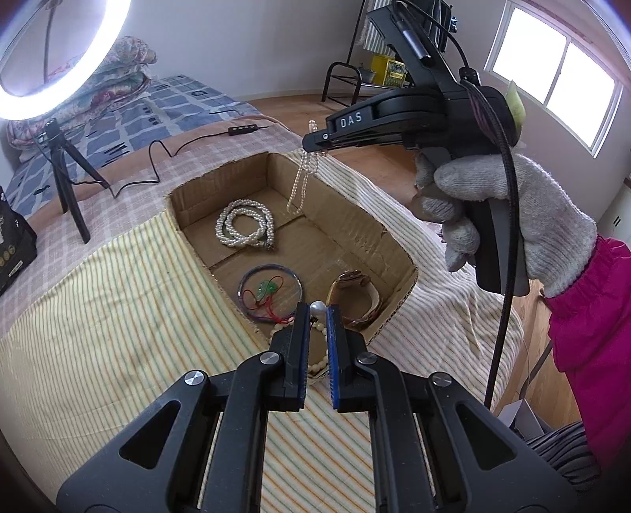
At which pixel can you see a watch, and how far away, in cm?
(355, 294), 26.3 cm

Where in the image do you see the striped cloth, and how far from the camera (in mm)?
[118, 336], 183 mm

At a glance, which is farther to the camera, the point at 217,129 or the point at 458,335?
the point at 217,129

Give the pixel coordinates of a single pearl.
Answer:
[318,308]

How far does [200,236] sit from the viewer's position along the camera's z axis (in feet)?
0.911

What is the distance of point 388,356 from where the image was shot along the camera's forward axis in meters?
0.230

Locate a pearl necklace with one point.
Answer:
[302,182]

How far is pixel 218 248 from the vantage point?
0.272 m

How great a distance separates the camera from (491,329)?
0.271m

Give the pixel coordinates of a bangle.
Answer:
(270, 290)

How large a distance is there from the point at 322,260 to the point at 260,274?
0.076m

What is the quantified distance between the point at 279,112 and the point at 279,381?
165.5 centimetres

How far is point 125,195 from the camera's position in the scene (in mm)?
310

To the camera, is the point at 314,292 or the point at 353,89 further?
the point at 353,89

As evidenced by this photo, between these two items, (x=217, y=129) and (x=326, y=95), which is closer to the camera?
(x=217, y=129)

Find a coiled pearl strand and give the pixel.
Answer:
(245, 229)

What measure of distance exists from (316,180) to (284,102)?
1634mm

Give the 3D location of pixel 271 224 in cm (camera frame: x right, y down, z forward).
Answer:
(-5.6, -3.1, 30.0)

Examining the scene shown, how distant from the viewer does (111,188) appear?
12.34 inches

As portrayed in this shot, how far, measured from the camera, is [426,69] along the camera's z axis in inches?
3.82

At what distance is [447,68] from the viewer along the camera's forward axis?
0.297 feet

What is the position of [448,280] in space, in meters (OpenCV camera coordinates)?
(0.192, 0.046, 0.313)

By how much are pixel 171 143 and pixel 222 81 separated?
127.5 cm
